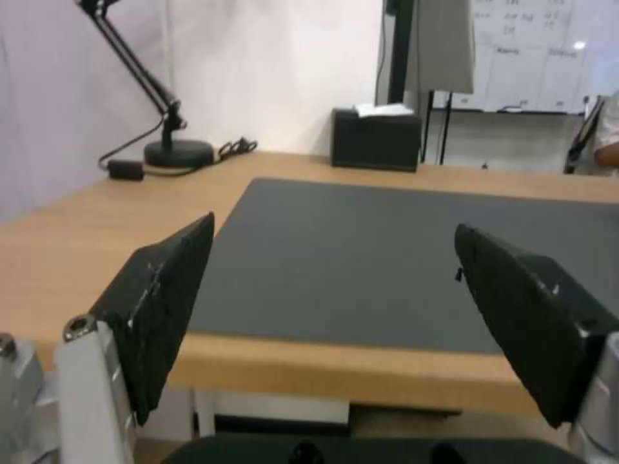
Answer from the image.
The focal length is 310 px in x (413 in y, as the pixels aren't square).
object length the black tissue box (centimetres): 20
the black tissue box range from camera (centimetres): 72
